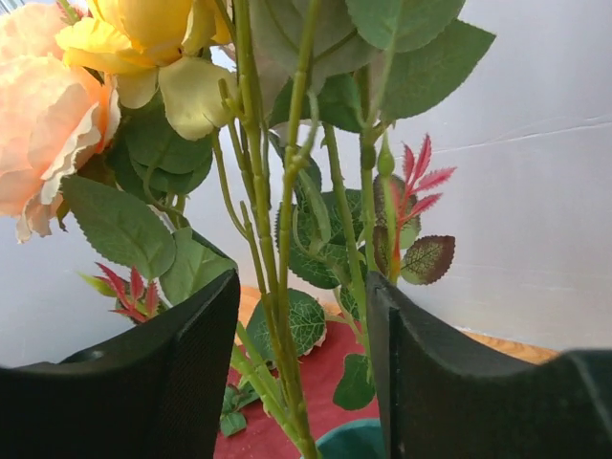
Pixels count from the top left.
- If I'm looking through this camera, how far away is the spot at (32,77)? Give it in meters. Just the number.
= 0.147
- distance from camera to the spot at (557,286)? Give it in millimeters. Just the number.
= 362
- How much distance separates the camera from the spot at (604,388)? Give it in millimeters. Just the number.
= 31
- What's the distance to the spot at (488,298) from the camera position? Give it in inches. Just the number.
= 16.9
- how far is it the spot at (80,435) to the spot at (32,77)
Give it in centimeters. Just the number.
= 13.9
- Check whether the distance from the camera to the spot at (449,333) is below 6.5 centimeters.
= No.
